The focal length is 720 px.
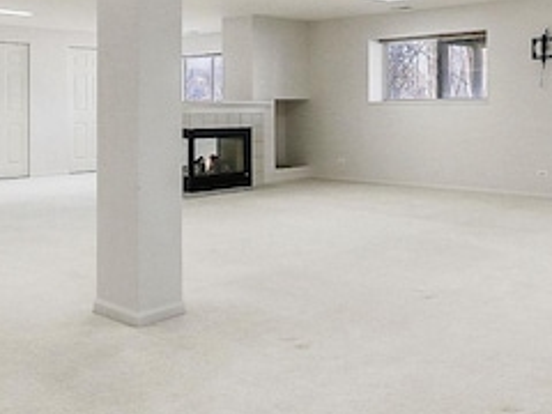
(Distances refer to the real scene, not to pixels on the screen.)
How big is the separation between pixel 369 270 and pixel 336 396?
2.32 meters

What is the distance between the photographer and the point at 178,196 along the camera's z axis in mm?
4376

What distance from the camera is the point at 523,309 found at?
4231 millimetres

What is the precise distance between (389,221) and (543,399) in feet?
15.0

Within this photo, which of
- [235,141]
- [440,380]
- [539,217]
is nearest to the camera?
[440,380]

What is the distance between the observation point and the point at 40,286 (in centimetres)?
515

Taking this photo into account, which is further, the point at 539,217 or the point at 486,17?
the point at 486,17

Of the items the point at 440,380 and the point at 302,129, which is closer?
the point at 440,380

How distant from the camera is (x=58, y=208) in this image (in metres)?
8.91

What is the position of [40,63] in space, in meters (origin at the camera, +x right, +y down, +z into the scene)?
(-3.98, -2.49, 12.59)

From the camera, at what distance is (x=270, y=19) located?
11.2 m

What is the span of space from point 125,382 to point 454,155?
25.0 ft

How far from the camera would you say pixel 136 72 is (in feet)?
13.4

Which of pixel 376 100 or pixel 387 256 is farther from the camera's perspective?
pixel 376 100

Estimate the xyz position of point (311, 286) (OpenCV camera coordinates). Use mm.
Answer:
(255, 514, 4956)

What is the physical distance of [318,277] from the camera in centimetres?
521

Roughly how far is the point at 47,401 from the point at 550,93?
299 inches

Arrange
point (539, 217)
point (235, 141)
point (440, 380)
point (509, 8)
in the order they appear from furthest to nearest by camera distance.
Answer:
point (235, 141), point (509, 8), point (539, 217), point (440, 380)

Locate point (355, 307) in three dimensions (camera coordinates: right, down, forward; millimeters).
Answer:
(489, 584, 4418)

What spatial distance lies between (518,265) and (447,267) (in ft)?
1.77

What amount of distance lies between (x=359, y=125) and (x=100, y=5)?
7413 millimetres

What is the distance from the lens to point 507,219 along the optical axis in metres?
7.45

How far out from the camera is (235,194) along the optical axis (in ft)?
33.7
